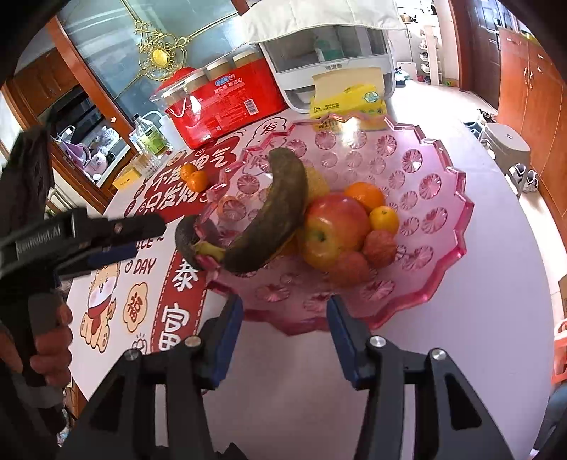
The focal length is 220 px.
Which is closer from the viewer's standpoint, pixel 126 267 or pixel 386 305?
pixel 386 305

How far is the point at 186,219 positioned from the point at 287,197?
16.4cm

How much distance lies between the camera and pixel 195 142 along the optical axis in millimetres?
514

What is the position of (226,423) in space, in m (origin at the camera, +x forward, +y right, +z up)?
(0.162, -0.059, -0.186)

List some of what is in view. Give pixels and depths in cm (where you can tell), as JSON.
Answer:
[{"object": "dark oval fruit", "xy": [184, 237], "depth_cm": 25.7}, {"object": "yellow tissue box", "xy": [349, 101], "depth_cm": 29.5}, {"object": "red-yellow apple", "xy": [333, 234], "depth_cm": 17.4}, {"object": "pink glass fruit bowl", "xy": [443, 255]}, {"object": "brown overripe banana", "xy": [280, 209], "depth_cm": 16.8}, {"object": "white appliance", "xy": [330, 60], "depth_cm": 29.7}]

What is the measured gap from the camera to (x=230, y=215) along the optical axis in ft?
0.81

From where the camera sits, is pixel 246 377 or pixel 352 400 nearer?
pixel 352 400

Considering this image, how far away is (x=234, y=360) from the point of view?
0.20 meters

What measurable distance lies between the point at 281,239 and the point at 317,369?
12.1 cm

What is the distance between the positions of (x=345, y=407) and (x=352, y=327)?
0.393ft

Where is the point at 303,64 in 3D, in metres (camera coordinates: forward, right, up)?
(0.320, 0.038, 0.355)

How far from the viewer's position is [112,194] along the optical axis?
1.23m

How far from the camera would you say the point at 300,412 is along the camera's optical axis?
15.1 centimetres

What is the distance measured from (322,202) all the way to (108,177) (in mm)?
1776

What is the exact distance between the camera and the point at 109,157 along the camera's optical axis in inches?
48.06

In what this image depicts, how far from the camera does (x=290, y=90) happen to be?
14.70 inches

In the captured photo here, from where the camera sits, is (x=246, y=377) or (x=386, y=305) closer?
(x=386, y=305)

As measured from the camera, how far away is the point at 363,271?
153 mm
